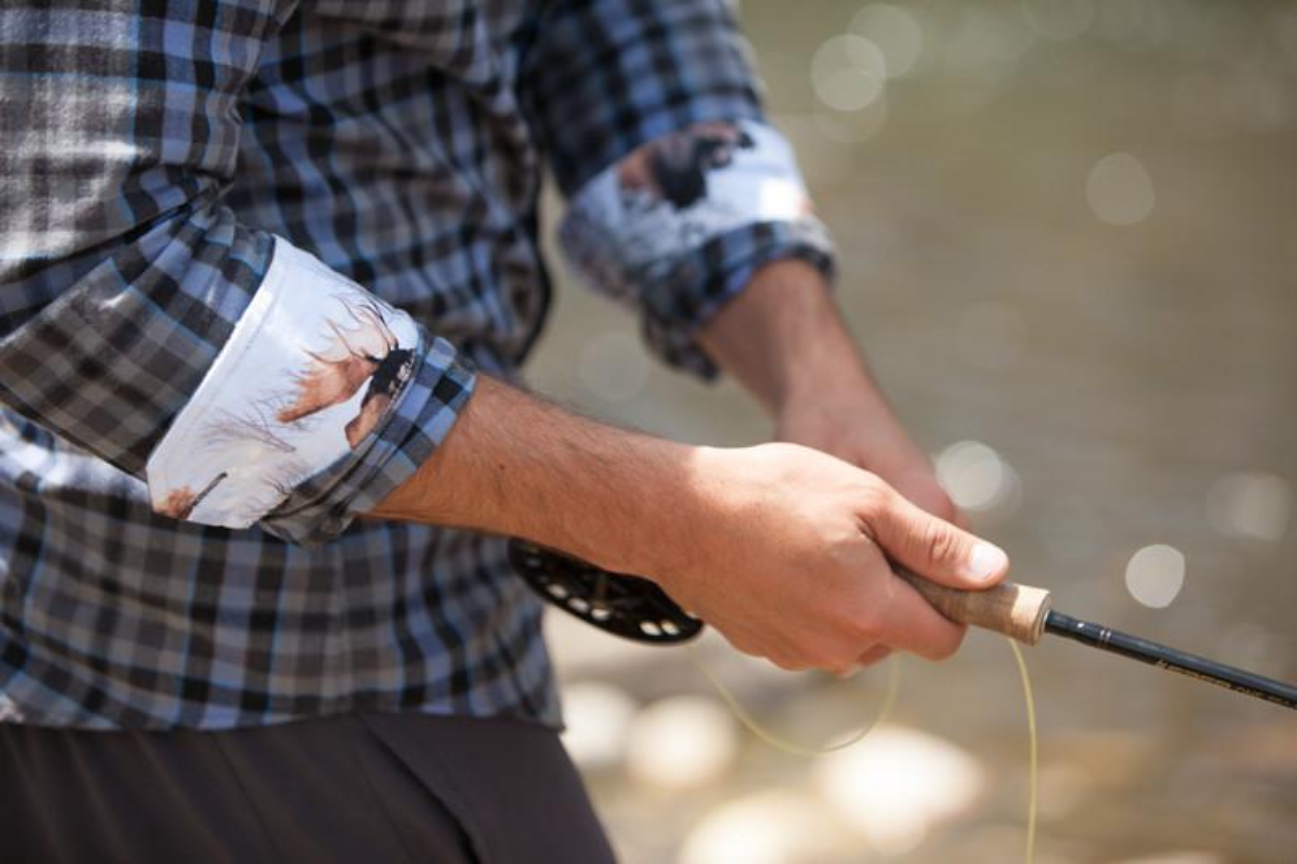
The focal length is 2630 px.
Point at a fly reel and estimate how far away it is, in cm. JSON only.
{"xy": [603, 597], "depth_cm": 115.4}
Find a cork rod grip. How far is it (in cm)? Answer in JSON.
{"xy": [989, 607], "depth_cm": 105.8}
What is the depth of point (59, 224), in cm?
94.4
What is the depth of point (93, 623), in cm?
107.6
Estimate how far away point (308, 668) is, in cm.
109.5
